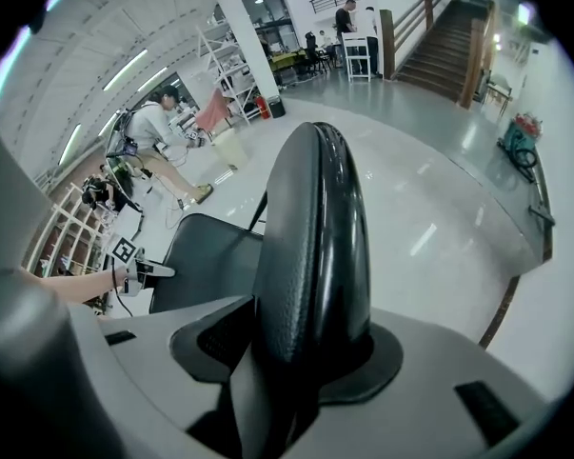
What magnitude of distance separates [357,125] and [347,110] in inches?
7.53

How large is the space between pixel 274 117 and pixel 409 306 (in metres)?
3.040

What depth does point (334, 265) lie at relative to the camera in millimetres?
73

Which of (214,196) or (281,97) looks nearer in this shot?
(214,196)

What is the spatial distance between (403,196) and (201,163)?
2.871 metres

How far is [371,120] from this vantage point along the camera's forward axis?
1.021 m

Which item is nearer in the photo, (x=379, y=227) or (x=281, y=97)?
(x=379, y=227)

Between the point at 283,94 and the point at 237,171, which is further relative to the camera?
the point at 283,94

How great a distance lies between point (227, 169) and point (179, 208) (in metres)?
0.860

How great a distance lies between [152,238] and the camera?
1.647 m

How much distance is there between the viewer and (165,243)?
58.82 inches

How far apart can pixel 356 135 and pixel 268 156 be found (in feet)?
3.324

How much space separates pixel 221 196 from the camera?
1.530 m

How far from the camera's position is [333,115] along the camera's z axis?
1370mm

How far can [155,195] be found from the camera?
1956mm

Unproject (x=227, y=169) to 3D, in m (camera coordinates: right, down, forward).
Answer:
(-0.798, -0.793, 1.768)

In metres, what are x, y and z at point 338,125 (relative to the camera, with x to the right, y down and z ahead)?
(0.593, -1.207, 1.410)

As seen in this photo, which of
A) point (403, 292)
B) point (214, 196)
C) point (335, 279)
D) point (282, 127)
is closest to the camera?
point (335, 279)

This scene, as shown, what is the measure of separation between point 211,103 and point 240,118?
93.4 centimetres

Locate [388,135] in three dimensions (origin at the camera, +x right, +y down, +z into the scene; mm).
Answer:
(886, -818, 974)

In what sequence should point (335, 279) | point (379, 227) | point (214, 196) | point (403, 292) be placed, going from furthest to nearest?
point (214, 196)
point (379, 227)
point (403, 292)
point (335, 279)

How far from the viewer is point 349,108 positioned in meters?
1.217

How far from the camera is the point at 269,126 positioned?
6.755 feet
